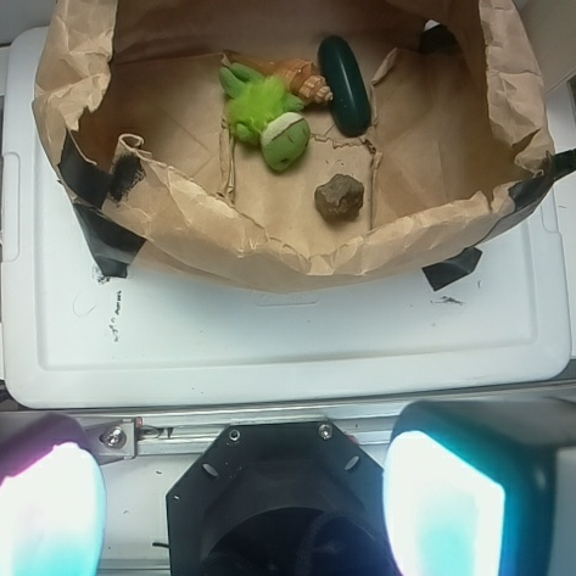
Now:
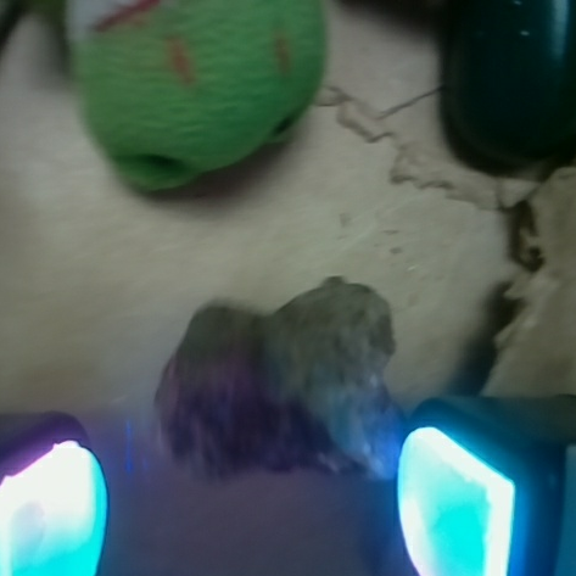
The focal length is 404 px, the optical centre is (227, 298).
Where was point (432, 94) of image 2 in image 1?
[334, 125]
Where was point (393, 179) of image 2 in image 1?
[334, 148]
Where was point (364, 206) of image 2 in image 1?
[329, 156]
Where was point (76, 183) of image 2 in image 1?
[261, 177]
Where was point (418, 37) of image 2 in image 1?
[325, 114]
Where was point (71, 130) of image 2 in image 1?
[255, 165]
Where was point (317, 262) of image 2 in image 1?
[324, 173]
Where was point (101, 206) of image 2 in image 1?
[269, 180]
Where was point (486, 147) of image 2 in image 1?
[350, 131]
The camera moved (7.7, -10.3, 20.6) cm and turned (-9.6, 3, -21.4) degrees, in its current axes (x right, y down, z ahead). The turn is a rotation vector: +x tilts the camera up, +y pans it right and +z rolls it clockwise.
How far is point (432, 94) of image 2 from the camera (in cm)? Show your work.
Match in image 1: (334, 125)
Lens distortion: too large to triangulate
Depth ≈ 7.2 cm
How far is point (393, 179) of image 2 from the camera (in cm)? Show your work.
Match in image 1: (334, 148)
Lens distortion: small
With the camera's turn undone = (334, 148) rotated by (9.6, -3, 21.4) degrees = (381, 120)
Shift in y = 120 - 179 = -59 px
Pixels from centre = 120 - 298 = -178 px
Depth = (focal length × move down - pixels from centre × move ahead) / shift = (404 × (-10.3) - (-178) × 20.6) / (-59) = (-4161.2 - (-3666.8)) / (-59) = -494.4 / (-59) = 8.4 cm
